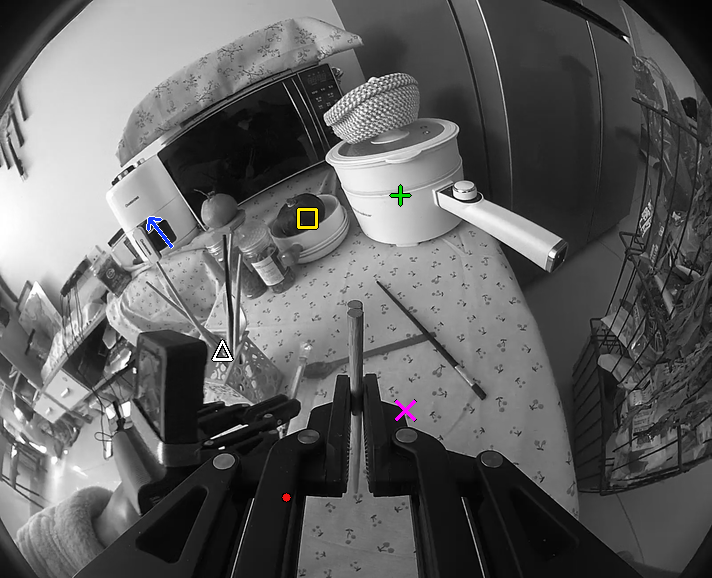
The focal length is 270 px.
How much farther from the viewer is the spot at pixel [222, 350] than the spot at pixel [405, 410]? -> about 2.2 inches
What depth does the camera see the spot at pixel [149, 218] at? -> about 21.6 inches
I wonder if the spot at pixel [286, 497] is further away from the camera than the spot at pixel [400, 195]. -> no
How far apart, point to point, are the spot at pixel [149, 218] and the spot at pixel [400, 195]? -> about 25.8 inches
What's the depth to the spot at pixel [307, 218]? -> about 19.3 inches
